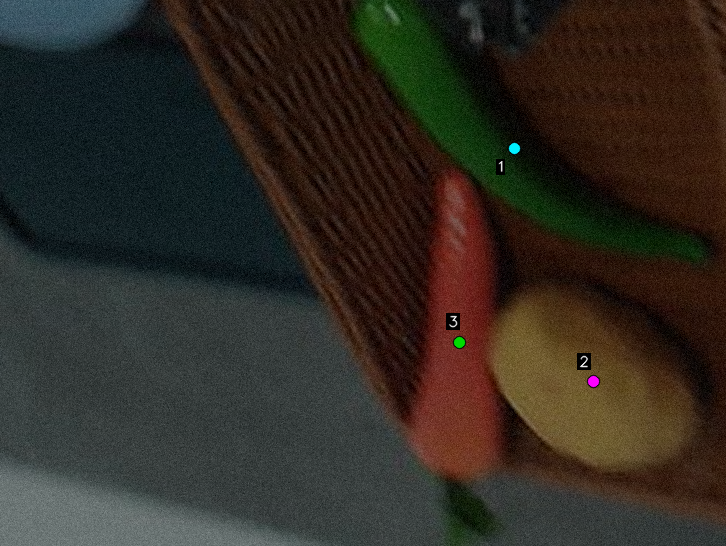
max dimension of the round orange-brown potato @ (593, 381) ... 0.093 m
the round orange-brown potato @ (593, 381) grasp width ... 0.062 m
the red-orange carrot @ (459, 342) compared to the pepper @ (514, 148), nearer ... the pepper
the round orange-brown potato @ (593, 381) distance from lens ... 0.466 m
